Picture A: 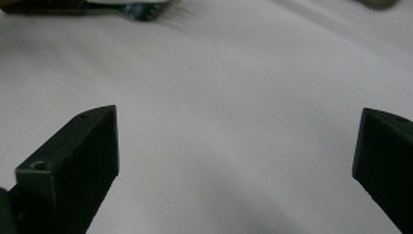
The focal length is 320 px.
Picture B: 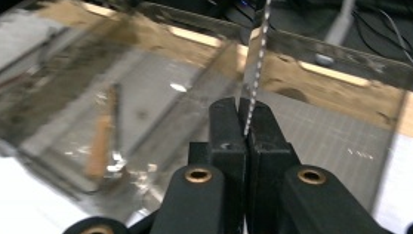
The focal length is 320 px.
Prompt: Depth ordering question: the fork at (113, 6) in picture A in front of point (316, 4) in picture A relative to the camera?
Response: no

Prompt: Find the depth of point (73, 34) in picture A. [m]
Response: Roughly 0.260 m from the viewpoint.

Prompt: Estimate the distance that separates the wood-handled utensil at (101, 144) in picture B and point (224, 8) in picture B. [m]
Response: approx 1.422 m

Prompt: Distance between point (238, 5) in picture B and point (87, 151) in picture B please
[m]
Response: It's about 1.579 m.

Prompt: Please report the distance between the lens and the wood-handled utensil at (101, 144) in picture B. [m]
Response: The wood-handled utensil at (101, 144) in picture B sits about 0.382 m away.

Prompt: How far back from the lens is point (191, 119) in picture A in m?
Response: 0.186 m from the camera.

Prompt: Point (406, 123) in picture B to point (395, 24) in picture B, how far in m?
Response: Straight line: 1.423 m.

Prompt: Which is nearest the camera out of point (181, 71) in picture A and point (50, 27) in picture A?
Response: Point (181, 71) in picture A is the nearer one.

